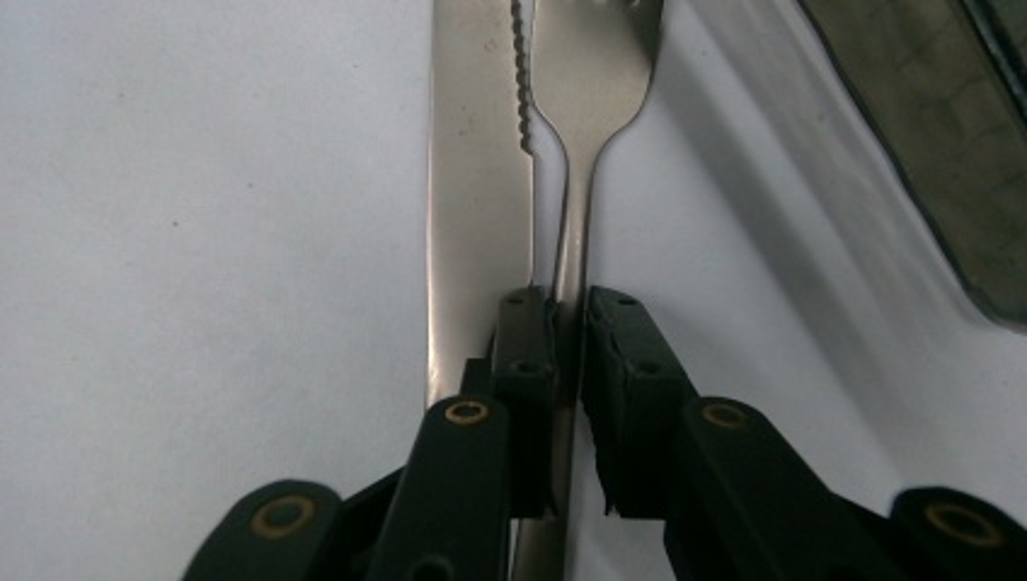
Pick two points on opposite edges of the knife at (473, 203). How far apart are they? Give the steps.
Physical span: about 2.0 cm
Opposite edges: (429, 203), (531, 203)
Span in pixels = 531 - 429 = 102 px
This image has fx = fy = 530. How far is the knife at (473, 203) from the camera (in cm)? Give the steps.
Depth = focal length * physical span / span in pixels = 530 * 2.0 / 102 = 10.4 cm
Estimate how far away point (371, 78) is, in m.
0.099
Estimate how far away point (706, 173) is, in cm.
10.2
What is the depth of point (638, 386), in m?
0.068
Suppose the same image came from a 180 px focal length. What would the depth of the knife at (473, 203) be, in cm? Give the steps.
Depth = focal length * physical span / span in pixels = 180 * 2.0 / 102 = 3.5 cm
